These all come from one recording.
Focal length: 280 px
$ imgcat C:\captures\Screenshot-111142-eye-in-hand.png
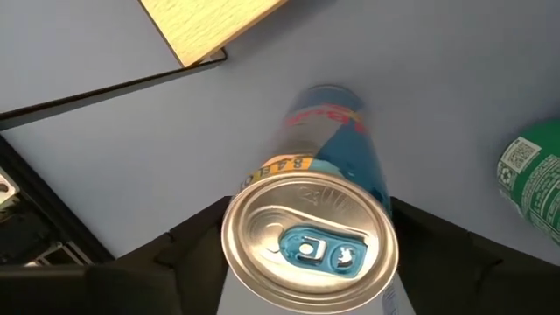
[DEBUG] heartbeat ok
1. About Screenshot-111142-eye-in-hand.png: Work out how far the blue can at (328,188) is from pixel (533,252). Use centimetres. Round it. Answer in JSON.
{"result_cm": 23}
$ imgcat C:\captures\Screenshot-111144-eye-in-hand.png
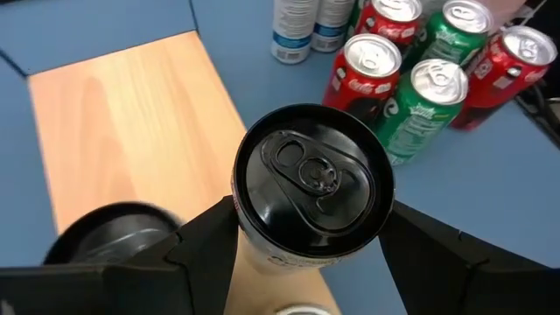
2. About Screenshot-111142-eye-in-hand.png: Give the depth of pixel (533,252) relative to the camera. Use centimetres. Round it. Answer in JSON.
{"result_cm": 21}
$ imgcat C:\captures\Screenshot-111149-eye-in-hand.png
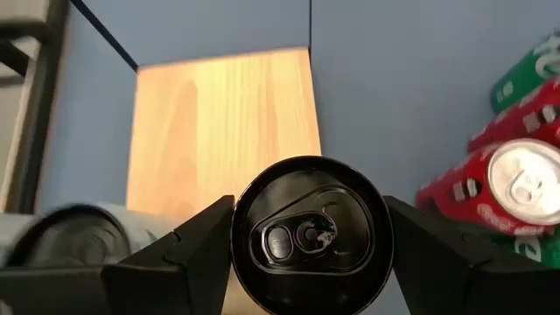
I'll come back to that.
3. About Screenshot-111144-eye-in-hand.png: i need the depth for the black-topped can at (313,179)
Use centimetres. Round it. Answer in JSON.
{"result_cm": 10}
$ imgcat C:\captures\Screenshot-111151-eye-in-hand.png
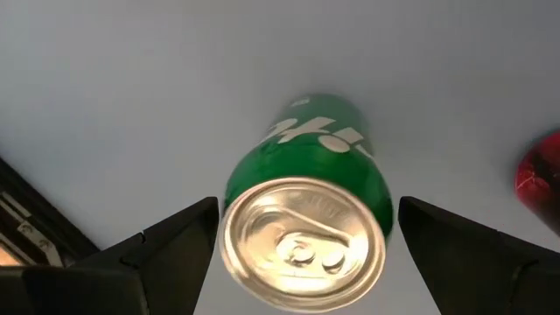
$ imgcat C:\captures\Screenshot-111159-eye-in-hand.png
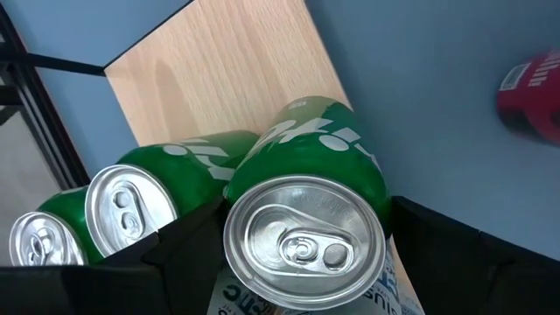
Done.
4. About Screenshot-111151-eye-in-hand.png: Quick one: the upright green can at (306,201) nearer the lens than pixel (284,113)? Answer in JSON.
{"result": true}
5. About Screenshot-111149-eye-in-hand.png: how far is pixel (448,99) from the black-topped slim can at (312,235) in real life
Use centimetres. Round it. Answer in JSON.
{"result_cm": 31}
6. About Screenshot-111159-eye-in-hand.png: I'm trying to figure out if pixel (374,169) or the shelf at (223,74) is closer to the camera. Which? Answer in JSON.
{"result": "pixel (374,169)"}
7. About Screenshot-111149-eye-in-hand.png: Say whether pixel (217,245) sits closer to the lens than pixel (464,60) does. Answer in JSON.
{"result": true}
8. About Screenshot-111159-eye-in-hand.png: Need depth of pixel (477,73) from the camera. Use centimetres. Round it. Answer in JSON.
{"result_cm": 22}
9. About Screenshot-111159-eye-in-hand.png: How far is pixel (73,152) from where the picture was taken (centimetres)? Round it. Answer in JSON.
{"result_cm": 34}
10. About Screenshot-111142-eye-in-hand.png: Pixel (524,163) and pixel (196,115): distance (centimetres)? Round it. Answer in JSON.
{"result_cm": 21}
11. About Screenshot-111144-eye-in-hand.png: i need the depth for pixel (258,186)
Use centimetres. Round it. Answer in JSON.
{"result_cm": 10}
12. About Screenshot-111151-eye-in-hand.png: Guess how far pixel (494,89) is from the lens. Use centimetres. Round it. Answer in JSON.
{"result_cm": 18}
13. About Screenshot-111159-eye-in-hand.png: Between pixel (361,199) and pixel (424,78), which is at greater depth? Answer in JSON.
{"result": "pixel (424,78)"}
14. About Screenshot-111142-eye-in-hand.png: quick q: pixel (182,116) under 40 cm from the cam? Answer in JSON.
{"result": true}
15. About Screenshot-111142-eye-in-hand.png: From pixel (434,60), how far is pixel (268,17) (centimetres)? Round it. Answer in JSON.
{"result_cm": 11}
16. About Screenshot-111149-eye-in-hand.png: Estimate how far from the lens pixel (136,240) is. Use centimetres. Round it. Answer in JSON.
{"result_cm": 11}
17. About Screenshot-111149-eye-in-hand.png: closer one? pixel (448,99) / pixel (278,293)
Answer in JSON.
{"result": "pixel (278,293)"}
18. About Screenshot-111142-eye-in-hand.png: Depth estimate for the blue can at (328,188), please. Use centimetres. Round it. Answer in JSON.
{"result_cm": 8}
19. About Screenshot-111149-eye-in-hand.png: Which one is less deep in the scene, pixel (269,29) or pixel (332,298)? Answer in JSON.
{"result": "pixel (332,298)"}
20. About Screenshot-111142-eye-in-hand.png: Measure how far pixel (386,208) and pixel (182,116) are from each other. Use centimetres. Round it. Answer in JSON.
{"result_cm": 17}
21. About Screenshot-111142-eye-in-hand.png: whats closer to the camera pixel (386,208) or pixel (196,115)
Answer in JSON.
{"result": "pixel (386,208)"}
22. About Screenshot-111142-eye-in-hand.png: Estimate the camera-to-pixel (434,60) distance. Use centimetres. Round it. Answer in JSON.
{"result_cm": 17}
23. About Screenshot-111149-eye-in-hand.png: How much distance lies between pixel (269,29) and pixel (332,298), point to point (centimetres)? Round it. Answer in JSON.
{"result_cm": 37}
